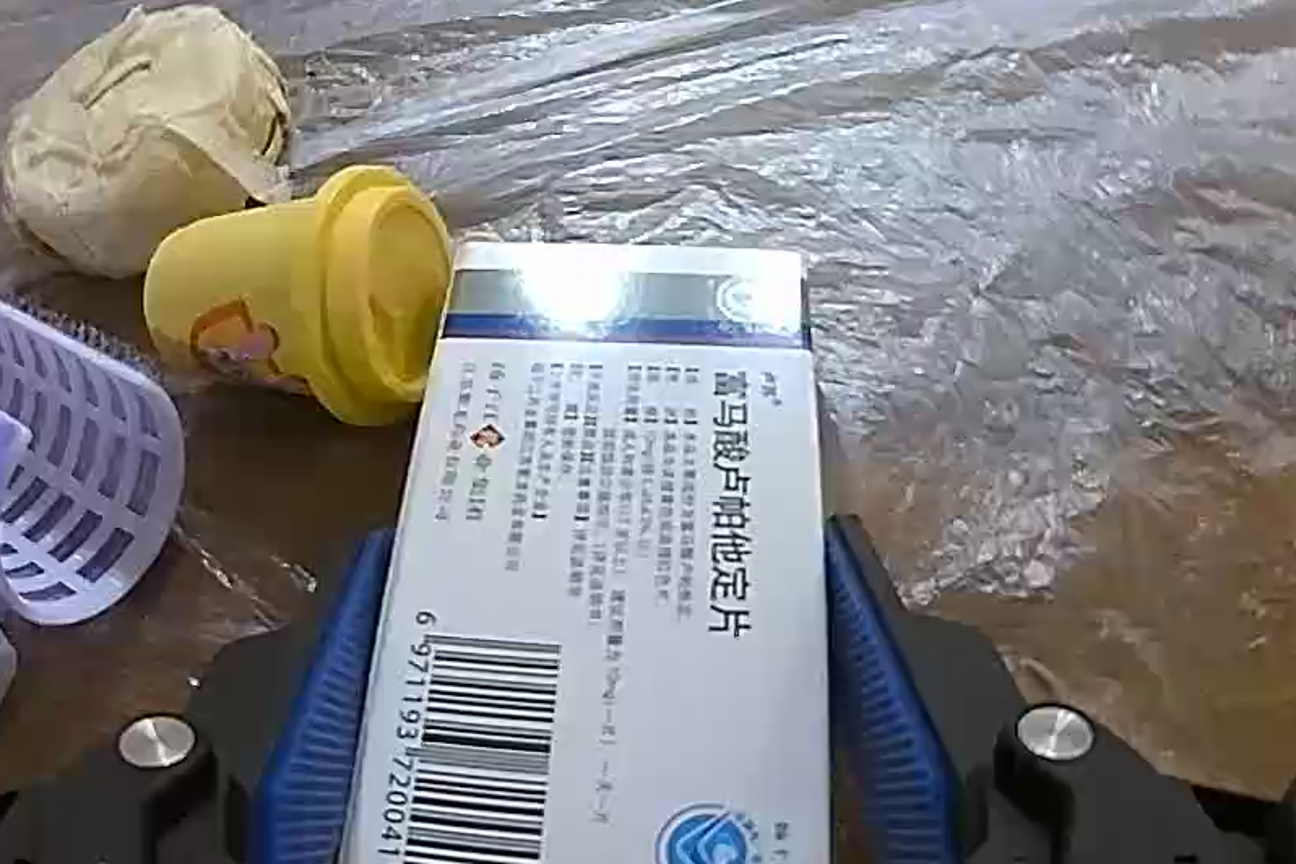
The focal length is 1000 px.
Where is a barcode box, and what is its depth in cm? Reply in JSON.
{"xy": [595, 692], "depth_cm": 9.7}
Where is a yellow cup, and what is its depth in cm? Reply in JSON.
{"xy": [315, 296], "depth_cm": 12.7}
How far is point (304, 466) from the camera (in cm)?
14.2
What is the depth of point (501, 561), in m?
0.107
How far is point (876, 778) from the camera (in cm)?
8.6
